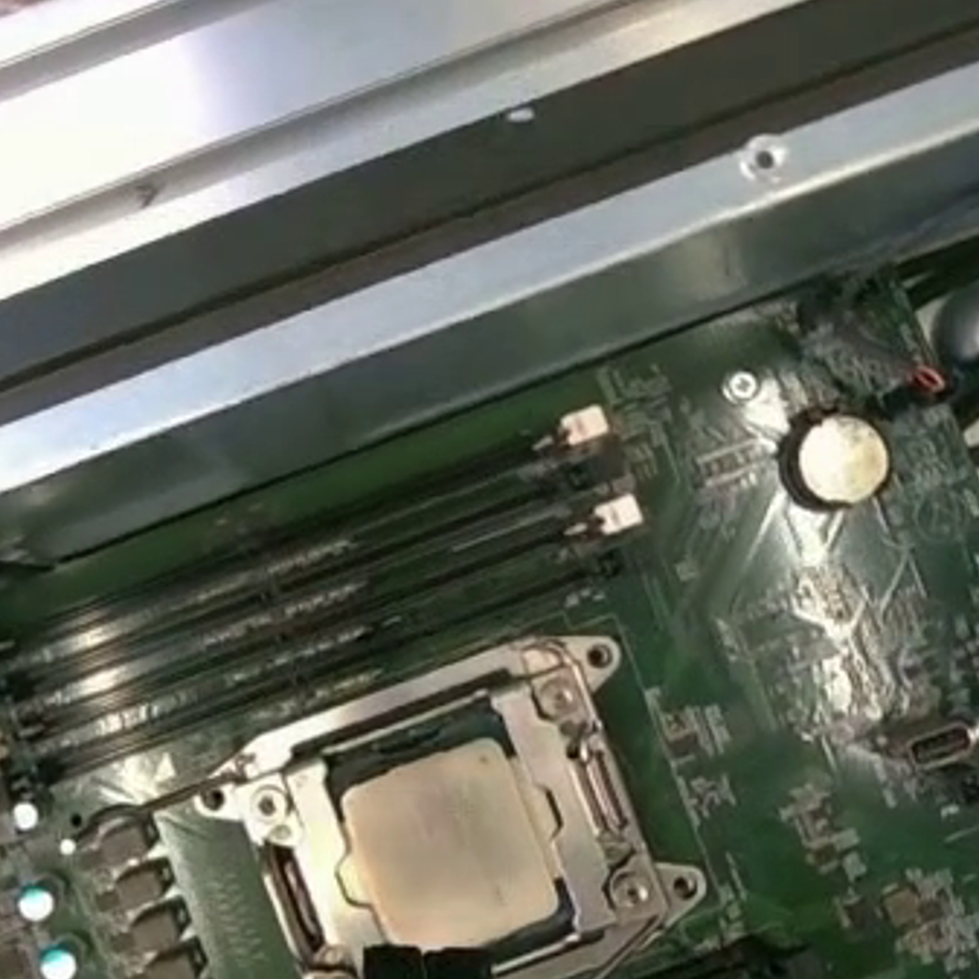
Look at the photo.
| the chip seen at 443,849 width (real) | 45 millimetres |
